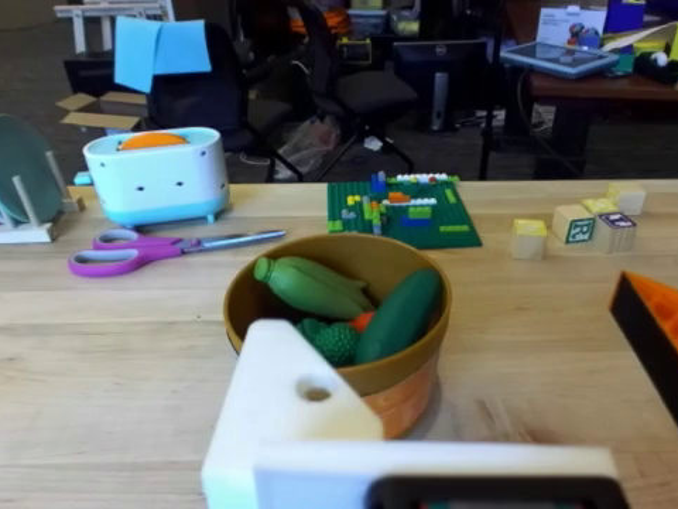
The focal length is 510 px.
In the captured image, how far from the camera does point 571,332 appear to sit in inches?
16.35

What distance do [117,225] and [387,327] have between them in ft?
1.291

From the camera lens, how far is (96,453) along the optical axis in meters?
0.355

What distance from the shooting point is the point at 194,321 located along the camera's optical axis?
1.512 feet

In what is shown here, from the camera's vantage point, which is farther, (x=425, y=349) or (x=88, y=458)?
(x=88, y=458)

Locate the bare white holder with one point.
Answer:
(291, 412)

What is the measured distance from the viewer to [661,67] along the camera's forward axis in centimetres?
133.5

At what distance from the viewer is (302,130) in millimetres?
2446

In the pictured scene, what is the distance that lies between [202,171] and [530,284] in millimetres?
354

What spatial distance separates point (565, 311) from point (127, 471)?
35.9 cm

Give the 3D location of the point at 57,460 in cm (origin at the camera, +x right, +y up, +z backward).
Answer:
(-18.5, -13.5, -35.3)

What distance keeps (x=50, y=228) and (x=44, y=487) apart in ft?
1.046

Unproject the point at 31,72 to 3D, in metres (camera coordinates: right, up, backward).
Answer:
(-2.300, 1.364, -4.073)

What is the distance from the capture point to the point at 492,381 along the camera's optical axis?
0.379 m

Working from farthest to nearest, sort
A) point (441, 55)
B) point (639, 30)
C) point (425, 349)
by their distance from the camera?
point (441, 55), point (639, 30), point (425, 349)

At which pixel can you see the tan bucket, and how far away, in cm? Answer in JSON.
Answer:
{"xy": [356, 355], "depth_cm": 32.8}

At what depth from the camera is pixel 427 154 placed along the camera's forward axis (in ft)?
9.513

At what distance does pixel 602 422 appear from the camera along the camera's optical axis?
34.2cm

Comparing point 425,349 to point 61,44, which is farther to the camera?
point 61,44
